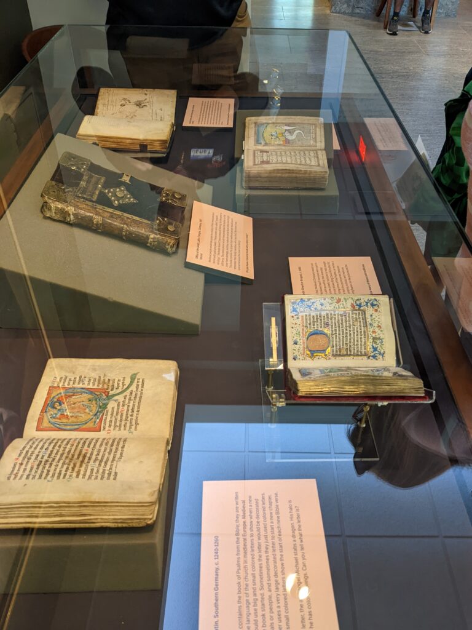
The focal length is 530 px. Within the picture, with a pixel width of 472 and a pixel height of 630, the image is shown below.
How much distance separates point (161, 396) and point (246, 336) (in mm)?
265

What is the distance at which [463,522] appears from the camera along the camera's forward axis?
2.69ft

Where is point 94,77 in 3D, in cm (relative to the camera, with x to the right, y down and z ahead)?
(-50, -84, 189)

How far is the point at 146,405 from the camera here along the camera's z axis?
94 cm

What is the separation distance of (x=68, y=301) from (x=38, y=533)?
0.51 m

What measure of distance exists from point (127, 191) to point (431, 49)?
404 cm

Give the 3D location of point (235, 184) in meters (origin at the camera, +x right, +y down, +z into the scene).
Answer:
(0.00, -0.38, 1.56)

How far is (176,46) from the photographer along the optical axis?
1881 mm

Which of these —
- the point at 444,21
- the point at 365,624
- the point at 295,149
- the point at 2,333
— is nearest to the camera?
the point at 365,624

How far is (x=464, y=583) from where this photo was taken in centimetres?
75

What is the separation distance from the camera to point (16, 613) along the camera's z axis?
705 mm

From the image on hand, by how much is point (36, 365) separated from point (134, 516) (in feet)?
1.40

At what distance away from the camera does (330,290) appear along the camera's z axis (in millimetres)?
1220

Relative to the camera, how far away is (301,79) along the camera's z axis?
193 cm

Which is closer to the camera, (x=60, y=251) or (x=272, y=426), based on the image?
(x=272, y=426)

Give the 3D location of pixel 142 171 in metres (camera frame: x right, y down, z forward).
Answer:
(-0.27, -0.40, 1.51)

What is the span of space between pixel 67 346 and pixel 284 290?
50 cm

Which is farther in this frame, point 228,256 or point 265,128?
point 265,128

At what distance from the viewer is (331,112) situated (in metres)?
1.83

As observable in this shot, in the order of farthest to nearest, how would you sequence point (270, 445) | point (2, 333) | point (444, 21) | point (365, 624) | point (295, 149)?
point (444, 21), point (295, 149), point (2, 333), point (270, 445), point (365, 624)

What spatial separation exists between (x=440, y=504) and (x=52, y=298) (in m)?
0.84

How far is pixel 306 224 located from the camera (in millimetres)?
1484

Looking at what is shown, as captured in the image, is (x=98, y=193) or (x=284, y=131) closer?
(x=98, y=193)
